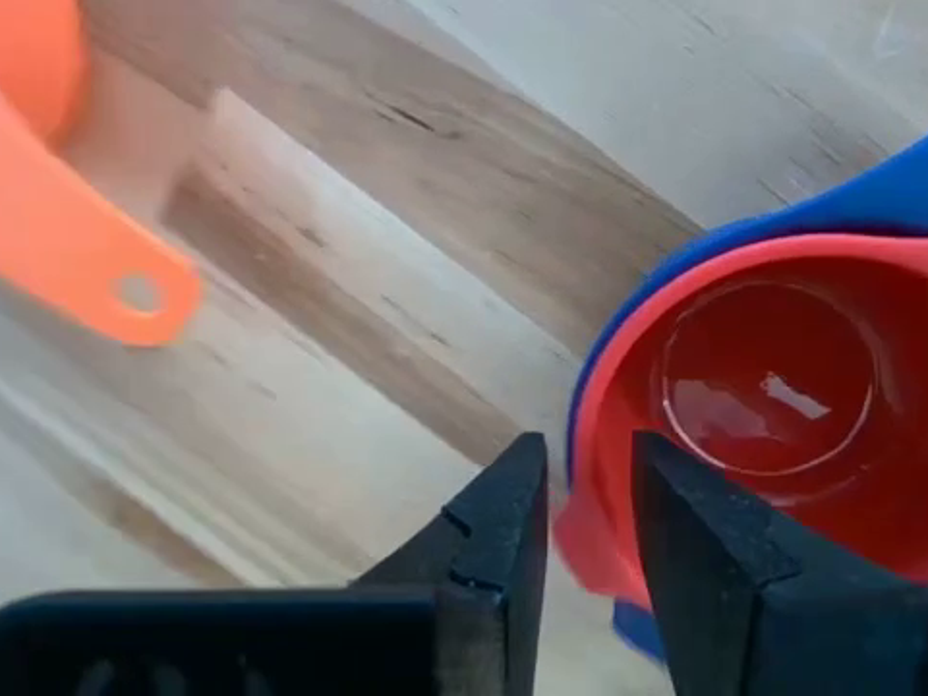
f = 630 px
Is the red measuring cup at (896, 376) left or right of the robot hand?
Answer:
Looks like right.
Along the gripper's axis, how far is the orange handle at (2, 202) ahead of the jaws?
Answer:
It's 4.1 centimeters.
To aim at the orange handle at (2, 202), where should the TCP go, across and up or down?
Answer:
12.5 centimeters left and 3.8 centimeters up should do it.
